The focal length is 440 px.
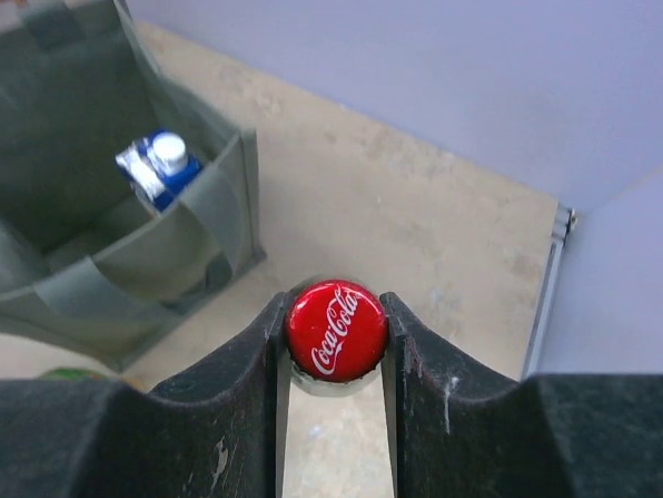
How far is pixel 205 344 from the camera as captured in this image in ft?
1.929

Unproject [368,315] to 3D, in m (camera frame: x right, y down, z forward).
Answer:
(0.009, 0.017, 0.110)

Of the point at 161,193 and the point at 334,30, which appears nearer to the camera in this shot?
the point at 161,193

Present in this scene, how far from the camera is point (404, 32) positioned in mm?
599

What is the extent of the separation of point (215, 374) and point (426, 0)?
0.596 meters

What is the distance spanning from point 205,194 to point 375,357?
0.912 ft

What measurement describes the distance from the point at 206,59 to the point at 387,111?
0.328 metres

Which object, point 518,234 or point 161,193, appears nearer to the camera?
point 161,193

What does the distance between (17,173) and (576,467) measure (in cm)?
57.3

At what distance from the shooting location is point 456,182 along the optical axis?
2.409 feet

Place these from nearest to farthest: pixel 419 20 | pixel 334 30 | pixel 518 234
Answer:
pixel 419 20 < pixel 334 30 < pixel 518 234

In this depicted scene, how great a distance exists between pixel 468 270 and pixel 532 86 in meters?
0.277

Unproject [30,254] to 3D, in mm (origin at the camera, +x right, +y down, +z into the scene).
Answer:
(-319, 6, 465)

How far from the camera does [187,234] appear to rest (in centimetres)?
37.0

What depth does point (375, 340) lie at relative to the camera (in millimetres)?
98

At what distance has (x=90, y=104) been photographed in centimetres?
48.2

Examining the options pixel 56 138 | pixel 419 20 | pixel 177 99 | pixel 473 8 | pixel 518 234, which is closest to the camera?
pixel 177 99

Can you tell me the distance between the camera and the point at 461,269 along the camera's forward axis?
676mm

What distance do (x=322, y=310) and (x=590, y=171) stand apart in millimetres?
705

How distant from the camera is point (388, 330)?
113 millimetres

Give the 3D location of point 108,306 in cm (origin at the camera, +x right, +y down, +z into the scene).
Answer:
(-17.1, 4.4, 33.6)

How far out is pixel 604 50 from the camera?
50.9 cm

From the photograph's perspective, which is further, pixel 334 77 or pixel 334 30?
pixel 334 77
